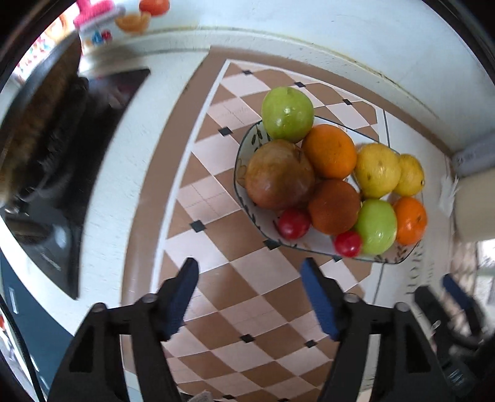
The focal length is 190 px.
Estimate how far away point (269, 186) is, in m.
0.154
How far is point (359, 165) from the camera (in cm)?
18.2
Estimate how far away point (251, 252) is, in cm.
20.6
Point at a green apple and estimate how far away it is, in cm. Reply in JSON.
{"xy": [287, 112], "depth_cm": 15.7}
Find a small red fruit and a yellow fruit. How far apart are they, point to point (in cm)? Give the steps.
Small red fruit: at (294, 222), depth ≈ 17.4 cm
Yellow fruit: at (377, 172), depth ≈ 16.7 cm
Offset in the image plane ≈ 10.7 cm
Depth offset = 17.4 − 16.7 = 0.7 cm
Straight-line distance = √(offset in the image plane² + depth offset²) = √(10.7² + 0.7²) = 10.7 cm
